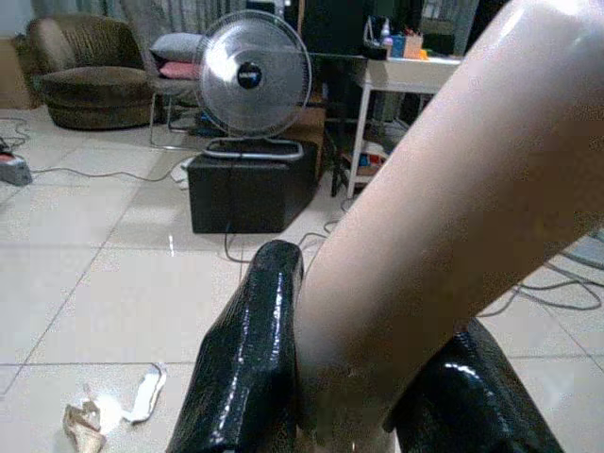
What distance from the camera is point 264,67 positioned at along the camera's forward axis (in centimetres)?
130.5

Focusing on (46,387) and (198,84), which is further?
(198,84)

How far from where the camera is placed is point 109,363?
95.2 centimetres

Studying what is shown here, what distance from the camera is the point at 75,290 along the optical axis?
1.16m

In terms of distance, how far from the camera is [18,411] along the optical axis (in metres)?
0.84

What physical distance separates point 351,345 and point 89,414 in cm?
97.6

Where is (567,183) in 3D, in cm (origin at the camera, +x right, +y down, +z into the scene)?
(3.8, -0.6, 5.4)

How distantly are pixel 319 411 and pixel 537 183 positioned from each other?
0.05m

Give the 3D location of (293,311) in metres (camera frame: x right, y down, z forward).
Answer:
(-0.001, 0.015, 0.065)

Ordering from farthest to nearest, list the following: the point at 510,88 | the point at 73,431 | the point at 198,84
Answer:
the point at 198,84 → the point at 73,431 → the point at 510,88

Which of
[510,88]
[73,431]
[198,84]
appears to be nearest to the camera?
[510,88]

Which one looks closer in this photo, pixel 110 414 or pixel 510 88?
pixel 510 88

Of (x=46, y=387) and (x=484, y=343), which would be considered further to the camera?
(x=46, y=387)

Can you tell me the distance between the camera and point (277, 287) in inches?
2.76

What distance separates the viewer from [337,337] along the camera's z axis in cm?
5.7

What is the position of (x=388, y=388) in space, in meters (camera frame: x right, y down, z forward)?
(0.014, 0.026, 0.061)

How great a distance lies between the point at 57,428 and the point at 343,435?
99.9cm

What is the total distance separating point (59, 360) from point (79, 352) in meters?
0.04

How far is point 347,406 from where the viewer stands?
6.3 centimetres

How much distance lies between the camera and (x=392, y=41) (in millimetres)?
1533

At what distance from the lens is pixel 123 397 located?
2.889 feet

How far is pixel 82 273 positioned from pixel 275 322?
53.90 inches
